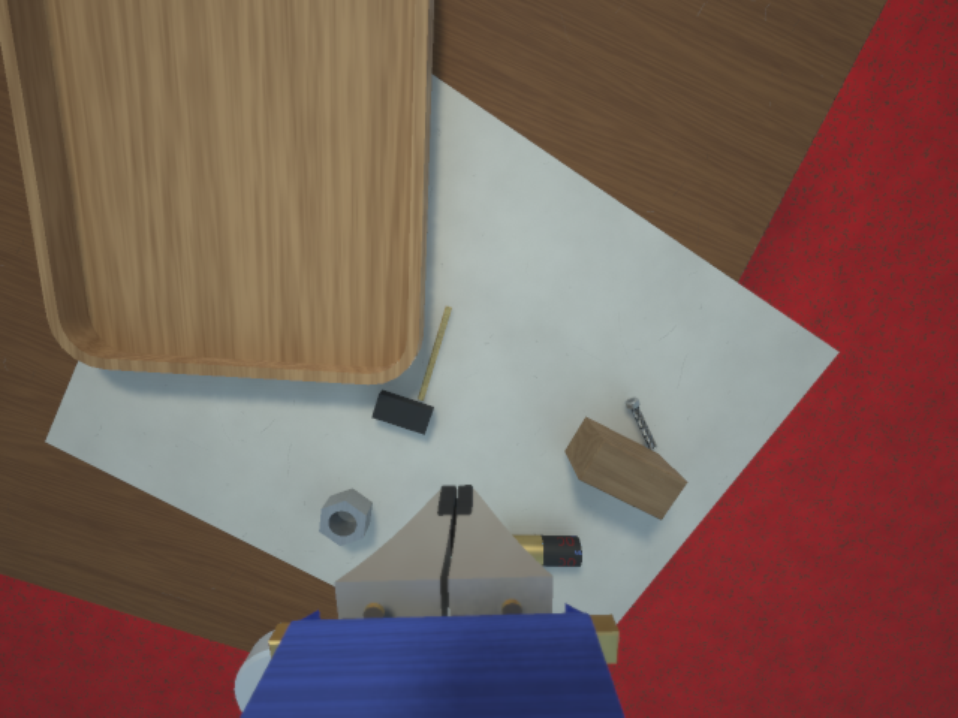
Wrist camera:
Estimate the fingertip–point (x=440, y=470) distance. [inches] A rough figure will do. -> Point (x=440, y=470) is 5in away.
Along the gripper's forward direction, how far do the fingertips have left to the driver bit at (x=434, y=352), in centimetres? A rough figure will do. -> 11cm from the fingertips.
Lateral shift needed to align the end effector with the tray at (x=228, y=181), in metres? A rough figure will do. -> Approximately 0.15m to the left.
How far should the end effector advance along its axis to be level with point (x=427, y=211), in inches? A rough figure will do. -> Point (x=427, y=211): 4in.
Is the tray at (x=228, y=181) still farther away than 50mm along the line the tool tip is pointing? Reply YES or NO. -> YES
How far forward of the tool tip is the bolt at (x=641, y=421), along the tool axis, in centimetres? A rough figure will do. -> Roughly 10cm ahead of the tips.
